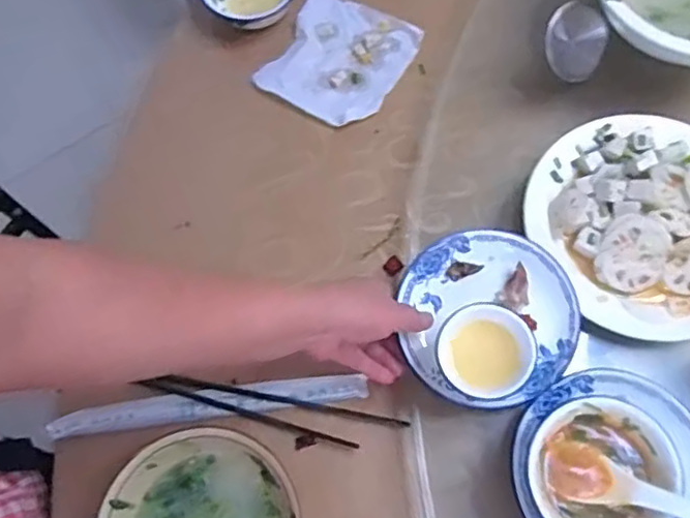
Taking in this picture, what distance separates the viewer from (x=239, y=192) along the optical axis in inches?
26.82

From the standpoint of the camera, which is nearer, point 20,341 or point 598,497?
point 20,341

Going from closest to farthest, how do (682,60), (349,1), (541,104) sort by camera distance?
(682,60)
(541,104)
(349,1)

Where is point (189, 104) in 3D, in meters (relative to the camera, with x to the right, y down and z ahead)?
(-0.170, -0.169, 0.708)

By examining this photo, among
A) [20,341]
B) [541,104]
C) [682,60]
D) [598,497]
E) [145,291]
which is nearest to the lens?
[20,341]

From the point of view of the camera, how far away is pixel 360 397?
0.597 m

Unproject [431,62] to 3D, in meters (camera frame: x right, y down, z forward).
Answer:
(0.099, -0.224, 0.733)

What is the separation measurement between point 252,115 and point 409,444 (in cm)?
38.4

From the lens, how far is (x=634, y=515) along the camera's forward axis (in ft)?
1.589

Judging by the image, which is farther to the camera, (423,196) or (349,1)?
(349,1)

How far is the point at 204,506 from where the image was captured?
0.542 m

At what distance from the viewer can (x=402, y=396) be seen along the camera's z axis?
59.8cm

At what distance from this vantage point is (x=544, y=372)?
21.22 inches

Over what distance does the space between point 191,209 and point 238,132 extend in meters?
0.100

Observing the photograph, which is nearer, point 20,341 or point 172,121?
point 20,341

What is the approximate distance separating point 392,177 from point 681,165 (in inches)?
10.81

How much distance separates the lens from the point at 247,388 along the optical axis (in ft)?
1.966

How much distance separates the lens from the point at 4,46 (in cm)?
200.1

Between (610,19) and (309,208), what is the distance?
35.1 centimetres

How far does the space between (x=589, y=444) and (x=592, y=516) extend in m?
0.054

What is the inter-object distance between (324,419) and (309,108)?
13.21 inches

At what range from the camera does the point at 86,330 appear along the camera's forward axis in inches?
14.48

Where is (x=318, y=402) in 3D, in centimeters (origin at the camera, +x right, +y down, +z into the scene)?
(-2.5, 13.3, 59.2)
